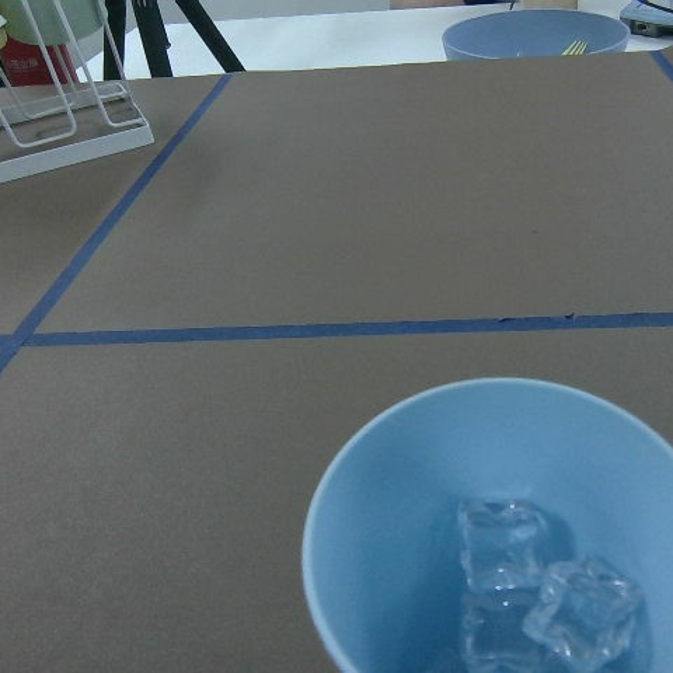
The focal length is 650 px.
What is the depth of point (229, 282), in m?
0.35
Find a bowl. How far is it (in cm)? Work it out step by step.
Pixel: (527, 31)
Edges: (443, 37), (626, 29)
Size in pixels = sqrt((626 - 443)**2 + (37 - 29)**2) = 183 px
Real size ~ 19.7 cm
Distance = focal length * real size / size in pixels = 650 * 19.7 / 183 = 70.0 cm
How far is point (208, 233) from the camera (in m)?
0.39
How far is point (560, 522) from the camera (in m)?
0.16
